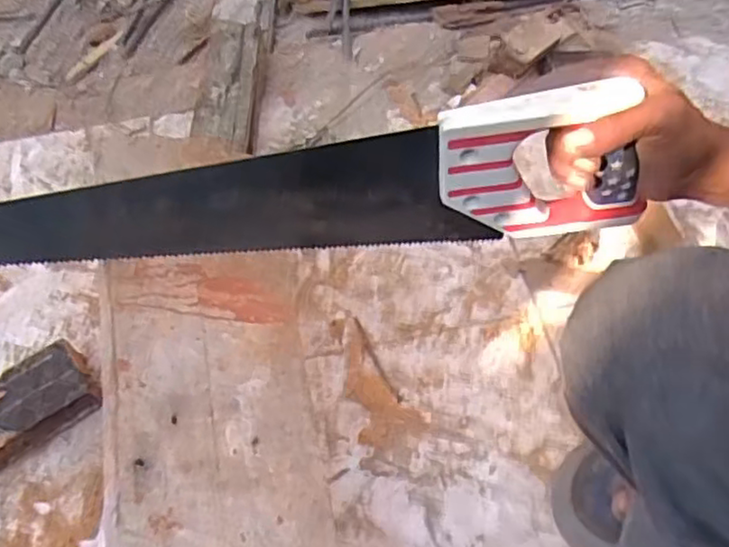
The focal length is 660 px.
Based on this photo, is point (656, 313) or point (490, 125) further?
point (490, 125)

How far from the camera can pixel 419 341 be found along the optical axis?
2.291ft

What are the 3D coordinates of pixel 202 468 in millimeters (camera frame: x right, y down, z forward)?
(-114, 136, 468)

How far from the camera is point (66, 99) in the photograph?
3.093ft

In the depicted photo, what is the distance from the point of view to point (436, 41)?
916 millimetres

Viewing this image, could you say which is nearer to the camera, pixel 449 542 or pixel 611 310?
pixel 611 310

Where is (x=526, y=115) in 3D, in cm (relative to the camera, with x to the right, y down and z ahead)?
(9.8, -9.6, 40.1)

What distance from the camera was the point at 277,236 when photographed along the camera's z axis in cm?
46.1

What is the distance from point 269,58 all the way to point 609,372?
75.9 cm

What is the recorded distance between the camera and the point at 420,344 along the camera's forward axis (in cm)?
69.7

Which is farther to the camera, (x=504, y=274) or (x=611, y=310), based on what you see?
(x=504, y=274)

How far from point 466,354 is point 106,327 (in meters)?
0.358

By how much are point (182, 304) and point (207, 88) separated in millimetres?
408

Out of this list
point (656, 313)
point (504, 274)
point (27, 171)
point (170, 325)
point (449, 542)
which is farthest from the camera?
point (27, 171)

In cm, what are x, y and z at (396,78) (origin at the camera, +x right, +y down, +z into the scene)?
(4.3, -26.2, 88.7)

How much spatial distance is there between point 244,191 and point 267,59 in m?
0.563

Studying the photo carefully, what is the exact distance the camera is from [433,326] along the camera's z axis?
2.311 ft

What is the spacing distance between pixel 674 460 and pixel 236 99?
2.202 ft

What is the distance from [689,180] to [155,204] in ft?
1.126

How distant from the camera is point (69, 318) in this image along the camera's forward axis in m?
0.730

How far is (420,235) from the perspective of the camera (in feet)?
1.580

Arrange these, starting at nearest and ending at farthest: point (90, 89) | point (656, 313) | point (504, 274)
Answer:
point (656, 313), point (504, 274), point (90, 89)

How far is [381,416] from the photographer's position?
662 mm
